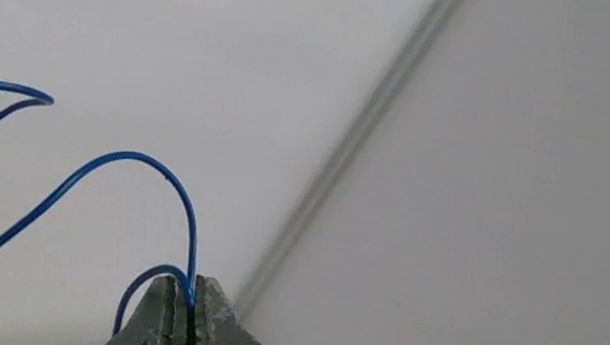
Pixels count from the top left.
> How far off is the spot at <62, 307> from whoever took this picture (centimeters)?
85 cm.
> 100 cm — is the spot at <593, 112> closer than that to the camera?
Yep.
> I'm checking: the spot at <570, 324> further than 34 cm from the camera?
Yep.
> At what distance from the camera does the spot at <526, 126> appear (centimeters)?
87 cm.
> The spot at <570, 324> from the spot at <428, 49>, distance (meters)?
0.42 m.
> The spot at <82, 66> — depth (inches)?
25 in.
